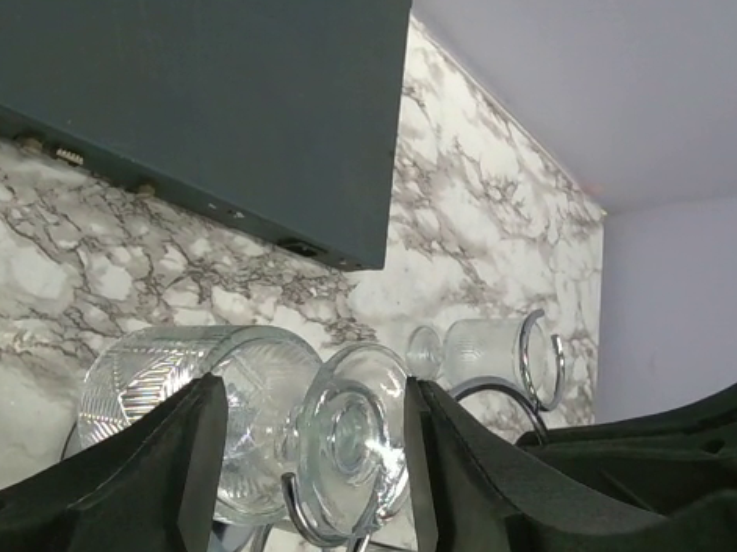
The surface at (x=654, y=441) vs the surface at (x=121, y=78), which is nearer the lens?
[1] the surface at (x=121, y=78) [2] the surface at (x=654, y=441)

[2]

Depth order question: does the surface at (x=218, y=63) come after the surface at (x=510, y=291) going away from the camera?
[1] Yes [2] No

[2]

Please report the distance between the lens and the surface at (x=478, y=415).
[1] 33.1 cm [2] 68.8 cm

[2]

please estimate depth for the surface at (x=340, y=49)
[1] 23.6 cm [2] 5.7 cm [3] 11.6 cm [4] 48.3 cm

[4]

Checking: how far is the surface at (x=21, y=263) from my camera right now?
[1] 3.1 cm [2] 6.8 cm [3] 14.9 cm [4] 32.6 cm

[4]

